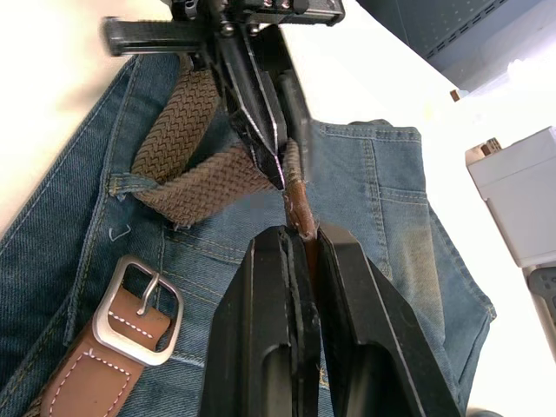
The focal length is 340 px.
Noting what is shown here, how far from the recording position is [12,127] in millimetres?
184

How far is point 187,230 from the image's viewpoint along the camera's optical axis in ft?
0.683

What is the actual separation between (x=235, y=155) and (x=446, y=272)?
1.080 ft

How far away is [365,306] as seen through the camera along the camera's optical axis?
0.063 metres

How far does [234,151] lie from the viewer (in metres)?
0.160

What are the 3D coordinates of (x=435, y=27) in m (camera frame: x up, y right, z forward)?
(0.416, 0.367, 0.776)

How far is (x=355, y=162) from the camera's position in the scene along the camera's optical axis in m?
0.345

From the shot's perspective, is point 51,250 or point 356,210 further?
point 356,210

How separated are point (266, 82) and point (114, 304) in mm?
115

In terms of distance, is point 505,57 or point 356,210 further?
point 505,57

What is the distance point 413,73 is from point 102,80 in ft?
1.775

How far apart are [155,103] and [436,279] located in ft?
0.942

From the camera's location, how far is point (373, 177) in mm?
346

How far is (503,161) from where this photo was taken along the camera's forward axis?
0.534m

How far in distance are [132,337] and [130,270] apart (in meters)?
0.036

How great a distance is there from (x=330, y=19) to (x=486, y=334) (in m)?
0.385

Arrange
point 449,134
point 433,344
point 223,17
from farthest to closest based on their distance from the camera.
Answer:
point 449,134, point 433,344, point 223,17

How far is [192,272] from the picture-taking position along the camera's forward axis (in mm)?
201

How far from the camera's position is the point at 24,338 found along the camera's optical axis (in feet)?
0.472

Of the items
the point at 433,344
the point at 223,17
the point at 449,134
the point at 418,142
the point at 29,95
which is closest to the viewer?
the point at 223,17

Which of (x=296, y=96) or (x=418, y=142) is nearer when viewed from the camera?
(x=296, y=96)

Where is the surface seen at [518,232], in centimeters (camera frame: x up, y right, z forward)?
(-3.9, 38.1, 53.1)

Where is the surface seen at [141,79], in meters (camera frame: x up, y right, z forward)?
(0.084, -0.089, 0.221)
